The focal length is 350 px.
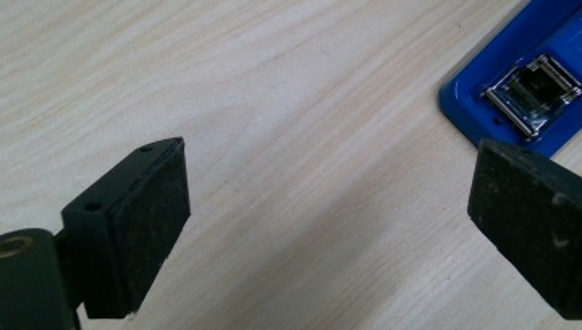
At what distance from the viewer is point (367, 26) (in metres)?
0.155

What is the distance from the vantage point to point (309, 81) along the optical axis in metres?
0.147

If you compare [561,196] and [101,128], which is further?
[101,128]

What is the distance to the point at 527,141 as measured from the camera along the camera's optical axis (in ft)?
0.430

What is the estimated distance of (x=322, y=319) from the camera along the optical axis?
124mm

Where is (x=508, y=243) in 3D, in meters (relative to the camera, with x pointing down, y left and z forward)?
(0.019, -0.052, 0.082)

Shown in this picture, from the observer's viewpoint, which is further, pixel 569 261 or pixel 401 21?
pixel 401 21

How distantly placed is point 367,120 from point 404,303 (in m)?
0.071

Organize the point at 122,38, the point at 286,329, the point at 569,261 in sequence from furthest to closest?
the point at 122,38
the point at 286,329
the point at 569,261

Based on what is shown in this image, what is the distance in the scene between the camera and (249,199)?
5.23 inches

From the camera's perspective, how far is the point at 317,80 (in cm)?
14.7

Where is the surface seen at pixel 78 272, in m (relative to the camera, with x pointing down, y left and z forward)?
(0.020, 0.040, 0.068)

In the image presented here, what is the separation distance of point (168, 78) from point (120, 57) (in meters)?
0.022

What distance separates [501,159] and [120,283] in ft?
0.290

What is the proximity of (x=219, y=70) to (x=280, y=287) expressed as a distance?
89mm

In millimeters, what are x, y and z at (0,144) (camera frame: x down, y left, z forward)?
(-8, 107, 133)

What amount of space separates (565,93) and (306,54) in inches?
3.90

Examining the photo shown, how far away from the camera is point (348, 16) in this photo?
0.511ft

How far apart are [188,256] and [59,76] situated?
8.8 centimetres

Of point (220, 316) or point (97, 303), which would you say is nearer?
point (97, 303)

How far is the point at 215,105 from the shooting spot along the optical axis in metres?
0.142

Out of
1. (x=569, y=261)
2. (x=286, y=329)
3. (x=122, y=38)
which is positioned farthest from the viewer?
(x=122, y=38)

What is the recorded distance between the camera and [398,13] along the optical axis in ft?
0.518
